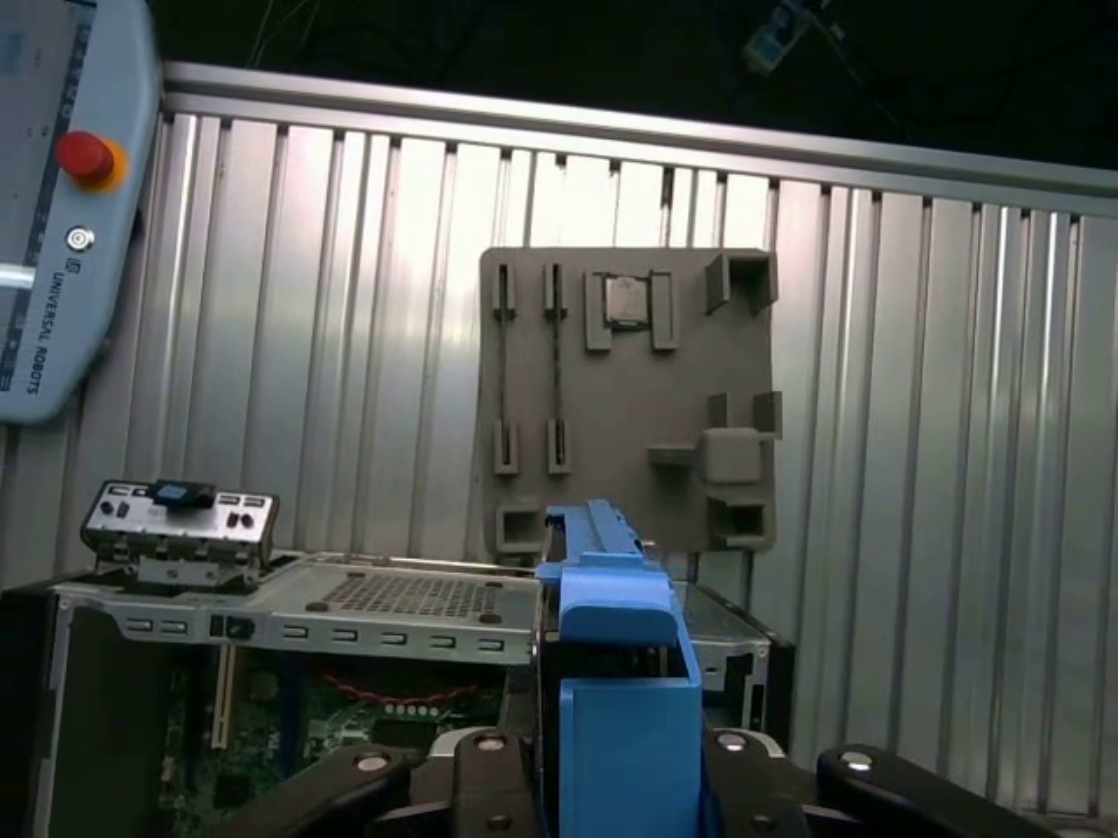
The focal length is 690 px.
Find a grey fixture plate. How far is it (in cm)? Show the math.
Pixel: (629, 402)
Endpoints: (478, 405), (780, 398)
Size in pixels = √((780 − 478)² + (405 − 398)²) = 302 px
Physical size ≈ 20.6 cm
Distance = focal length × physical size / size in pixels = 690 × 20.6 / 302 = 47.1 cm
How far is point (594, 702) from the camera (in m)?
0.105
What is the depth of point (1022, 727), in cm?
51.0
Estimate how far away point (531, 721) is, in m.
0.119
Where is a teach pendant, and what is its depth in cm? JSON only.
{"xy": [53, 210], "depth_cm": 44.1}
